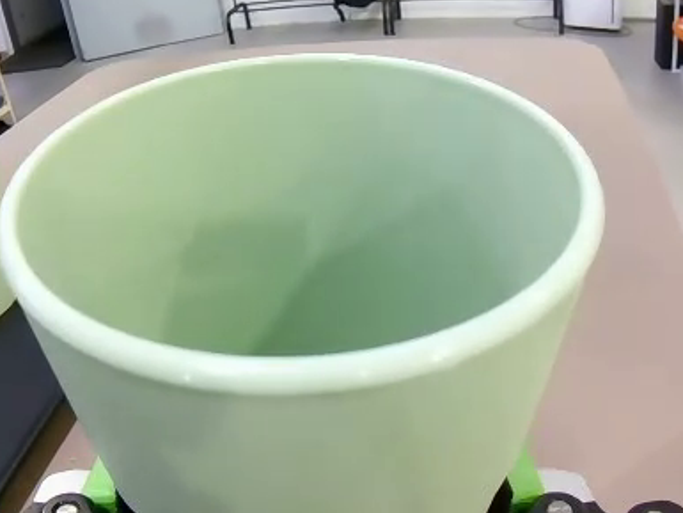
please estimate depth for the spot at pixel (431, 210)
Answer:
12.7 cm
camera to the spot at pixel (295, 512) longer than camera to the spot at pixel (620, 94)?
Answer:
no
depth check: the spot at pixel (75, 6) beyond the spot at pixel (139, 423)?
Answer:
yes
